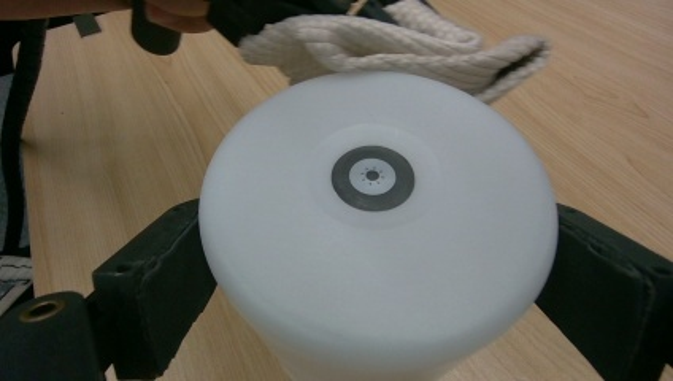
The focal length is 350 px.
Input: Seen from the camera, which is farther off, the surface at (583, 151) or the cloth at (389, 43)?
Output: the surface at (583, 151)
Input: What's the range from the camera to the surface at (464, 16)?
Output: around 34.7 cm
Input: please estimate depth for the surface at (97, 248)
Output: around 21.1 cm
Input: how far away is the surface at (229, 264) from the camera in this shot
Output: around 6.2 cm
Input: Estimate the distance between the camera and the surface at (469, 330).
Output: around 5.4 cm
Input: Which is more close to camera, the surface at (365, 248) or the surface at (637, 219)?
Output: the surface at (365, 248)
